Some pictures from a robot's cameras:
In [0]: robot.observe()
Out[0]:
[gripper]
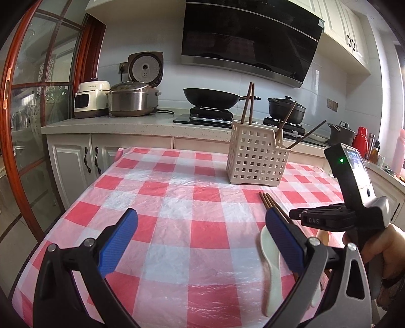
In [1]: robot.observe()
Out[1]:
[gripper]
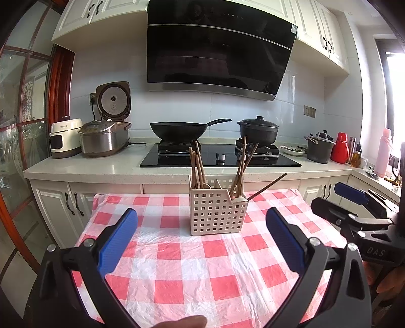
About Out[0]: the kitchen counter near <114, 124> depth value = 521 millimetres.
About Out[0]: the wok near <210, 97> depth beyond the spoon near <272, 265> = 525 millimetres.
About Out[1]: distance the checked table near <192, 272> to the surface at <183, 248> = 78 millimetres.
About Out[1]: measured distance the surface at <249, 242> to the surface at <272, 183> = 173 millimetres.
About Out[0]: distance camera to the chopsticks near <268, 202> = 308 millimetres.
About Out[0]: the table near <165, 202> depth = 285 millimetres.
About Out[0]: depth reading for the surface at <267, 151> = 349 millimetres.
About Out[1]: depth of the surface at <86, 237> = 320 millimetres.
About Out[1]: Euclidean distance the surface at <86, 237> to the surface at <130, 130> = 876 millimetres.
